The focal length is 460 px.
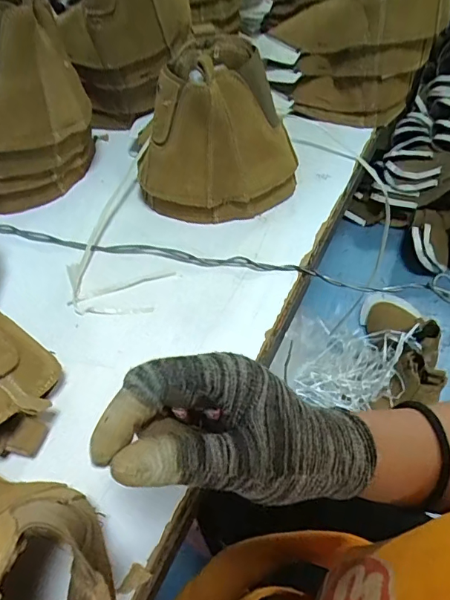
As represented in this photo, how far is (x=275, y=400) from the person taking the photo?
233mm

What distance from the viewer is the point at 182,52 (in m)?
0.434

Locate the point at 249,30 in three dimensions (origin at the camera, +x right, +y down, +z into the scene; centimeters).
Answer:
(4.4, -49.1, 84.5)

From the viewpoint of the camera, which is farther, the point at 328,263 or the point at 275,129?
the point at 328,263

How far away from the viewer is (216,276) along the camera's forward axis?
0.464 meters

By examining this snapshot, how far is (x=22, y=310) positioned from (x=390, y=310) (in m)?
1.170

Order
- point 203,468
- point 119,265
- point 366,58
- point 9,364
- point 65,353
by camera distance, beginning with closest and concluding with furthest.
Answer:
1. point 203,468
2. point 9,364
3. point 65,353
4. point 119,265
5. point 366,58

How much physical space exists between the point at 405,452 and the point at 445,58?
1.784 meters

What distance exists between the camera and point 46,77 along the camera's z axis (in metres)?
0.462

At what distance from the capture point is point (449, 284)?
1522 mm

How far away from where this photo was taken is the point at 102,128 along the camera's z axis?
2.171ft

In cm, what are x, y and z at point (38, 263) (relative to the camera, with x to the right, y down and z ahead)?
(-19.1, -3.7, 47.7)

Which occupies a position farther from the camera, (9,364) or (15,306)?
(15,306)

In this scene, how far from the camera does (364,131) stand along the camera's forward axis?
2.069ft

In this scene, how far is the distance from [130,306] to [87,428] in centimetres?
12.1

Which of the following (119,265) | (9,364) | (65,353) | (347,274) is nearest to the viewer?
(9,364)

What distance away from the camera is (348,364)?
125.0cm

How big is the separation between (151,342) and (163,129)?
20.7cm

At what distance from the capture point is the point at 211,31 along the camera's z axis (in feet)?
1.424

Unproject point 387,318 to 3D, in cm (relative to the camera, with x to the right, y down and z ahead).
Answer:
(48.5, 5.4, 138.4)

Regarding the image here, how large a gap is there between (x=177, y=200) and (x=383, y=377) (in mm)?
854

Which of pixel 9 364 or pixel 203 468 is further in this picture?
pixel 9 364

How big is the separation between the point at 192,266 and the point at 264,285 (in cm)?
7.6
